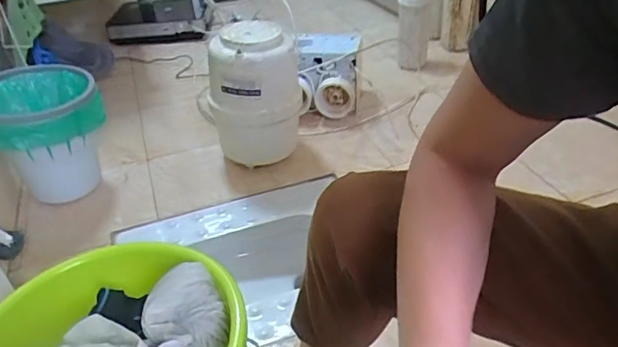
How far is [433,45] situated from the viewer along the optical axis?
5.749 ft

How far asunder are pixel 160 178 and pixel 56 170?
0.247m

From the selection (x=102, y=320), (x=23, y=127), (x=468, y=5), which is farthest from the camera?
(x=468, y=5)

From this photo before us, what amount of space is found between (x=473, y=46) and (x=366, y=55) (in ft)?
4.517

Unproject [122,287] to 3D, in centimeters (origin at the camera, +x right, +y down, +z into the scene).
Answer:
(-25.6, 15.7, 68.3)

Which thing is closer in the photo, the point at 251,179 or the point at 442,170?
the point at 442,170

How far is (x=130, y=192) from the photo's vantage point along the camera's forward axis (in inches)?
49.63

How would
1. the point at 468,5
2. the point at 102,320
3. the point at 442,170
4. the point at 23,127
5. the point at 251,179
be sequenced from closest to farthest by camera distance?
the point at 442,170
the point at 102,320
the point at 23,127
the point at 251,179
the point at 468,5

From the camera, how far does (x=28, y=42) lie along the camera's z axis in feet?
4.523

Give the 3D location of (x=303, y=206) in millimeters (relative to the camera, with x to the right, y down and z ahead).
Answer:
(-14, 81, 1202)

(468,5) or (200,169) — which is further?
(468,5)

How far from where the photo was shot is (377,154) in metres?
1.323

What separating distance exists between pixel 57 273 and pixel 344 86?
101.2cm

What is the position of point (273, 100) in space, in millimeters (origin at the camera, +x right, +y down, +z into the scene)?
(-87, -178, 1225)

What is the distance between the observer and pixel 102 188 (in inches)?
49.31

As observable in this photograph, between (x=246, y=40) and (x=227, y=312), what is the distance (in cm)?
70.7

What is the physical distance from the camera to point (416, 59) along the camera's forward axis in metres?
1.701

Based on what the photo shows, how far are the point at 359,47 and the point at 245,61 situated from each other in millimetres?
485

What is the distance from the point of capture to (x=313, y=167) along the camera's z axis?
129.2cm

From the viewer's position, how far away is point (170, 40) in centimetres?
206.8

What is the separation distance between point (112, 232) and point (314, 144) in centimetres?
55.5

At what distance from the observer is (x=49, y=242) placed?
3.642 ft

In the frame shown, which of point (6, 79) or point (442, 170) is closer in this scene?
point (442, 170)
